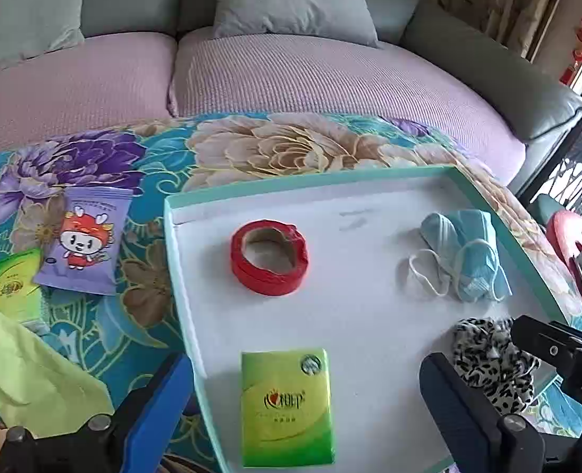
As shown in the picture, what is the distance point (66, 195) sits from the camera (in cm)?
22.3

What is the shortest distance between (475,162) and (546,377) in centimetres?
31.5

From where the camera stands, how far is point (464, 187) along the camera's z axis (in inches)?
12.09

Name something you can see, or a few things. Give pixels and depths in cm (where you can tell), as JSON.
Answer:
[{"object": "blue face mask", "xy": [464, 253], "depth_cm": 23.9}, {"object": "green tissue pack", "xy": [287, 408], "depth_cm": 14.9}, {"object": "purple wipes pack", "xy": [87, 242], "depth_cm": 19.7}, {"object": "leopard-print scrunchie", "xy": [490, 363], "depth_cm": 17.1}, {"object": "yellow-green cloth", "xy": [0, 361]}, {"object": "red tape roll", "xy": [270, 258], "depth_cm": 23.6}]

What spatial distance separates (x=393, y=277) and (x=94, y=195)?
0.25 m

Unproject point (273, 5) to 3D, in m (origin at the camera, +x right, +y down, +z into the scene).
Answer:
(-0.046, -0.523, 0.593)

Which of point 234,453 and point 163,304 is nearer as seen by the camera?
point 234,453

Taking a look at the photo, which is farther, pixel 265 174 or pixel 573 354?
pixel 265 174

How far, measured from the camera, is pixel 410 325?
0.709 ft

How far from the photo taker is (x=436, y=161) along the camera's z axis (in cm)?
37.2

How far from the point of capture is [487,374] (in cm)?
16.6

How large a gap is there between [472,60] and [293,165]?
31.37 inches

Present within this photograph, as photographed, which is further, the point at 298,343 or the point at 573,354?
the point at 298,343

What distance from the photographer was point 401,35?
90.1 cm

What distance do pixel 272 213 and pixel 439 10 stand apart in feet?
3.72

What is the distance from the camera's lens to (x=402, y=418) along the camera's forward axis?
0.565ft

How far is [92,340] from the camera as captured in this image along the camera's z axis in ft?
0.57

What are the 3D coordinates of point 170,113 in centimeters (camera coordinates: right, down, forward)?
(-17.6, -18.3, 43.1)
